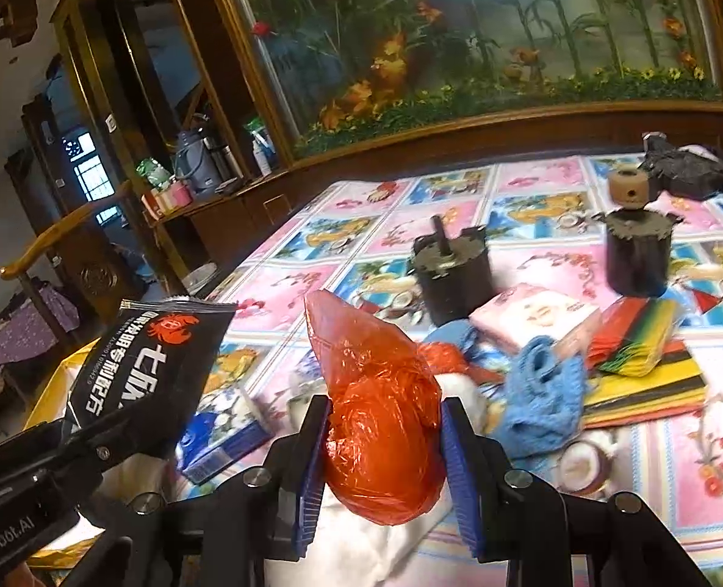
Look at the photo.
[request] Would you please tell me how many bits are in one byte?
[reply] Eight bits
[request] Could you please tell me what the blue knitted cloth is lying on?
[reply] The blue knitted cloth is lying on the table with the colorful patterned cover.
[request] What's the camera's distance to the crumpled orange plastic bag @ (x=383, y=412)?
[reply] 9.6 cm
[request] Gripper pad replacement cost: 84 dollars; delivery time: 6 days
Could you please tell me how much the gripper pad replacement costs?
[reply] 84 dollars
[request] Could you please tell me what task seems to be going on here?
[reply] Picking up a red plastic bag
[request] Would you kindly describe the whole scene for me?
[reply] A black gripper holds a crumpled red plastic bag over a table with a colorful patterned cloth. Various items are spread around the table, including a blue knitted cloth, a pink packet, striped colorful pieces and two black cylindrical objects. Behind it are a large panel decorated with plants and flowers, and some dark wooden furniture.
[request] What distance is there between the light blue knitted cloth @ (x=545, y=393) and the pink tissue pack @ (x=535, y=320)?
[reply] 7.0 cm
